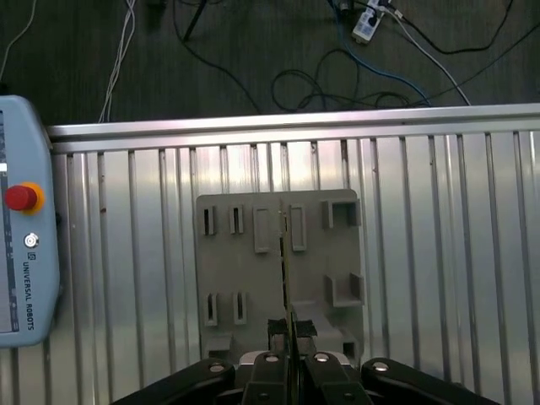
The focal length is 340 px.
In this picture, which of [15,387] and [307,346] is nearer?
[307,346]

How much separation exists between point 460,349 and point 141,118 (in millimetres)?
1230

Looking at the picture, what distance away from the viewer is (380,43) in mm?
1310

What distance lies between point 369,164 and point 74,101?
1.26 meters

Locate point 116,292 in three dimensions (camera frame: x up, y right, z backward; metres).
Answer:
(-0.109, -0.195, -0.426)

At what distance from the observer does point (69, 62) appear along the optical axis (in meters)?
1.28

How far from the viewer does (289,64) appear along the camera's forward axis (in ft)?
4.24

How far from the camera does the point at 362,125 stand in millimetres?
451

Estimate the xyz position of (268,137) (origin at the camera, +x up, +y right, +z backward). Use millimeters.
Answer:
(92, 0, -439)

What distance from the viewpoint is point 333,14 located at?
1.31 m

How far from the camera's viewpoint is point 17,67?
50.40 inches

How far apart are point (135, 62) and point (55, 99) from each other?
1.113ft

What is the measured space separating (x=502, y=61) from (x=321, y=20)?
0.75 metres

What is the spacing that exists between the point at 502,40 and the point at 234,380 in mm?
1721

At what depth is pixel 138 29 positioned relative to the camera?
1283mm

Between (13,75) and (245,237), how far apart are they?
1.40 m

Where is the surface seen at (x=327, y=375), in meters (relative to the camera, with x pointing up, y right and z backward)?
(-0.050, 0.018, -0.099)

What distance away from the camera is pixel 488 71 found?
132.6 centimetres

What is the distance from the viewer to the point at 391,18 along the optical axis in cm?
131.6

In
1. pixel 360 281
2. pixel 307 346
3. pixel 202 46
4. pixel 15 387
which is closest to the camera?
pixel 307 346

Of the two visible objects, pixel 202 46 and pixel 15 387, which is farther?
pixel 202 46

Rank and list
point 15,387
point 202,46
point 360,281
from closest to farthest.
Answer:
point 360,281 < point 15,387 < point 202,46

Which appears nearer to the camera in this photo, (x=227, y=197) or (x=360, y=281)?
(x=360, y=281)
